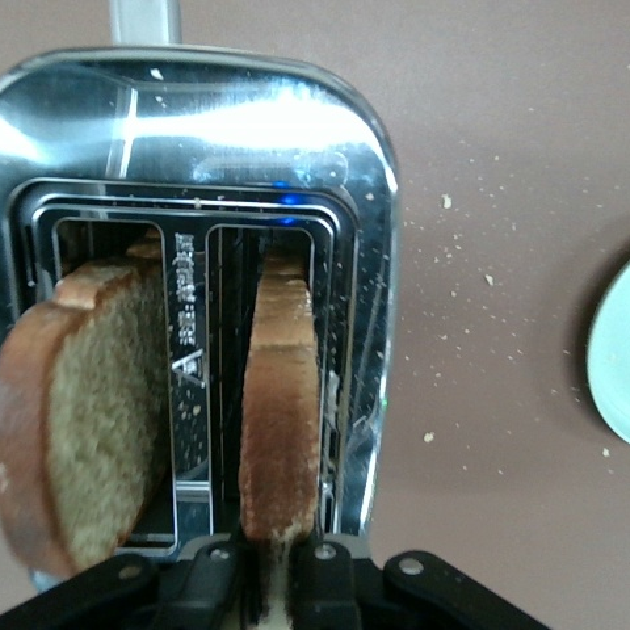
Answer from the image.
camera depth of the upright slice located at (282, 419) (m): 0.113
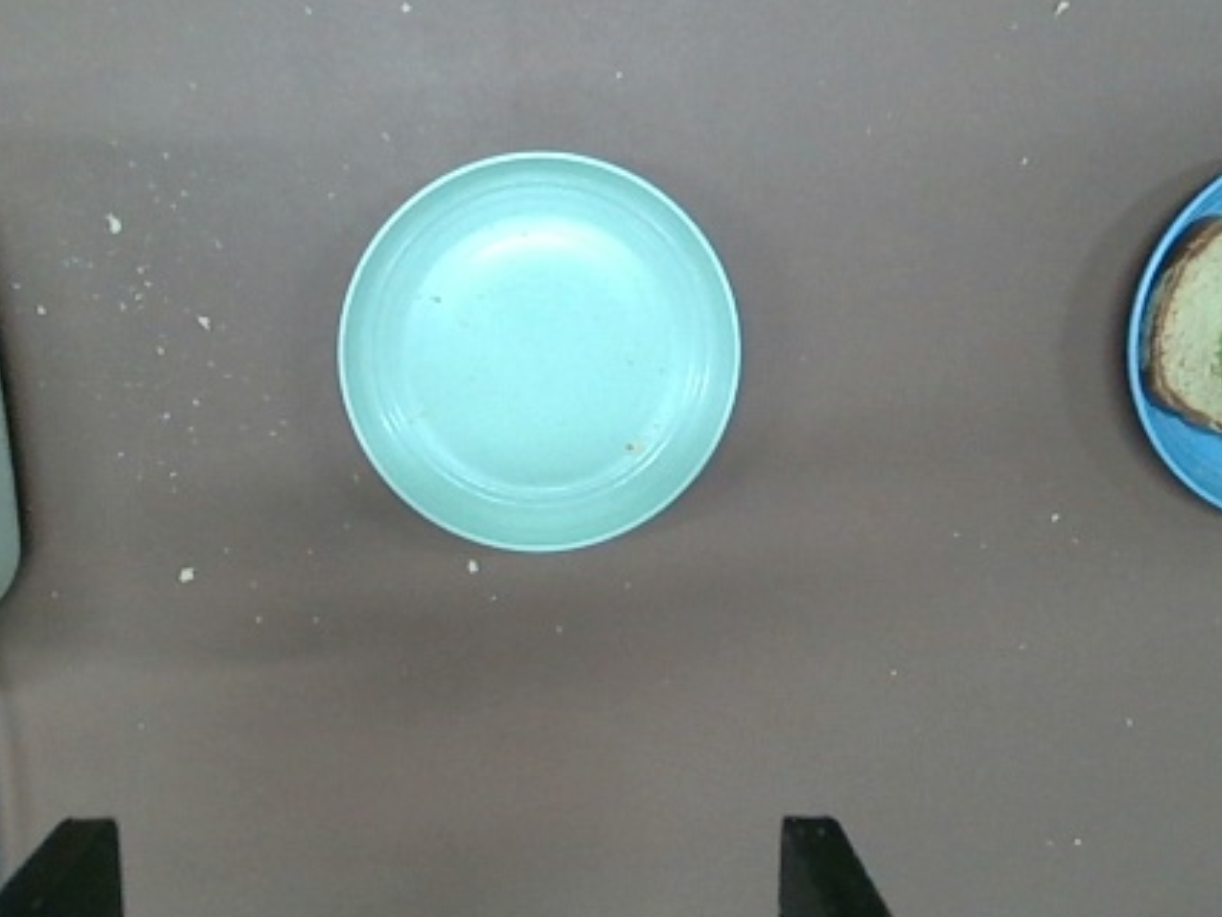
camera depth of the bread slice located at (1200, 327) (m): 0.551
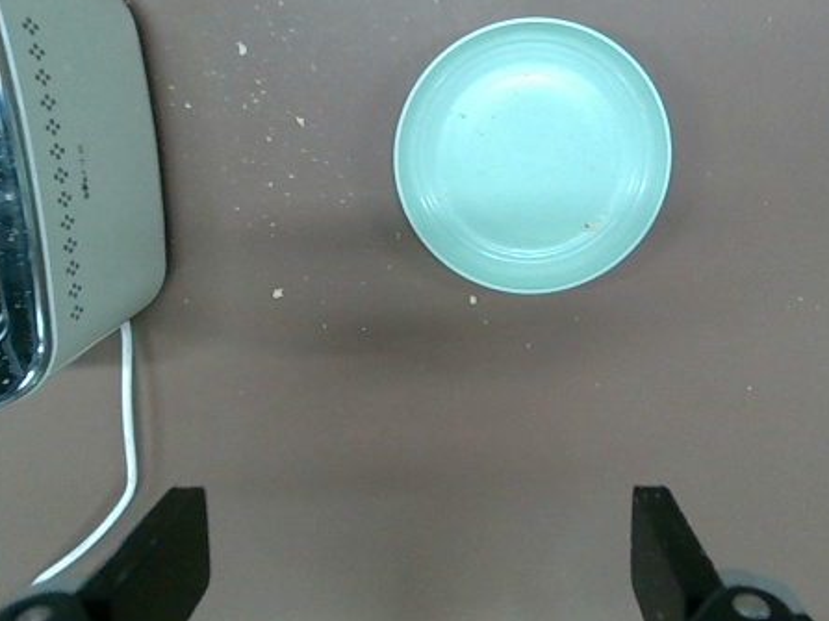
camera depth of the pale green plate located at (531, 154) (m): 0.531
